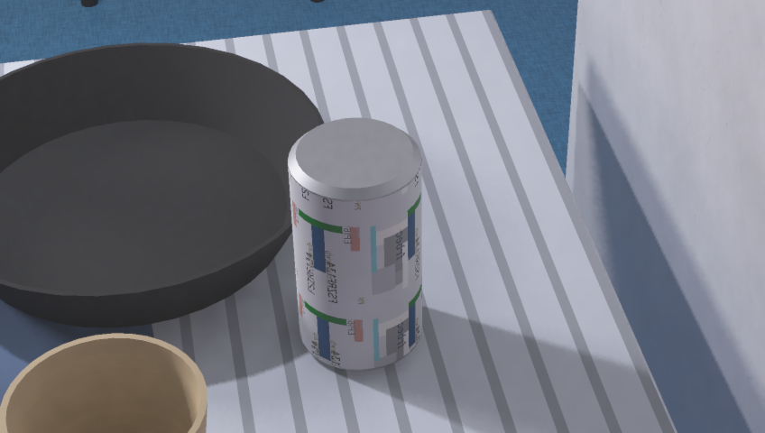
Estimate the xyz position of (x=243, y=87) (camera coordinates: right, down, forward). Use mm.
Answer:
(-87, -81, 973)

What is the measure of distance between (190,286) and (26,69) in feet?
0.756

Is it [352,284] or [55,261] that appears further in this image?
[55,261]

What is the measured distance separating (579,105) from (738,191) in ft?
1.044

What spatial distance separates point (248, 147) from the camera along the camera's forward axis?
38.19 inches

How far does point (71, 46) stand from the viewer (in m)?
2.501

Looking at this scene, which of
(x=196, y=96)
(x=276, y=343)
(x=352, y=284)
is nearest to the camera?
(x=352, y=284)

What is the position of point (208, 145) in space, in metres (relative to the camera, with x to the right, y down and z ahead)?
(-0.108, -0.044, 0.972)

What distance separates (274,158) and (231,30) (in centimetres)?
160.8

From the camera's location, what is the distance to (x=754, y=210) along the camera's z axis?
0.826 metres

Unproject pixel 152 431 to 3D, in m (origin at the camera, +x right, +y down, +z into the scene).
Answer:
(-0.105, 0.098, 0.714)

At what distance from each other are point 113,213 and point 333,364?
0.612ft

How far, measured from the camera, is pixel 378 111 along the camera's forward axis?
3.297 feet

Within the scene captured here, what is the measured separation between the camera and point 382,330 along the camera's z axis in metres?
0.801

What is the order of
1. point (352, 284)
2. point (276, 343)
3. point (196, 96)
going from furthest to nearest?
1. point (196, 96)
2. point (276, 343)
3. point (352, 284)

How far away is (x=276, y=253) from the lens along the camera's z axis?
884 millimetres

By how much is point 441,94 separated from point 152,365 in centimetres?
38.4

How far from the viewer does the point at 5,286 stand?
0.814 meters

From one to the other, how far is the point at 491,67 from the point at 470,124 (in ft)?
0.221

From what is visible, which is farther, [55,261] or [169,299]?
[55,261]

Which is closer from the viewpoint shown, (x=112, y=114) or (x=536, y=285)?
(x=536, y=285)

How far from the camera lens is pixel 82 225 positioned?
0.913m

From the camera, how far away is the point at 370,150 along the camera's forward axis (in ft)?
2.521
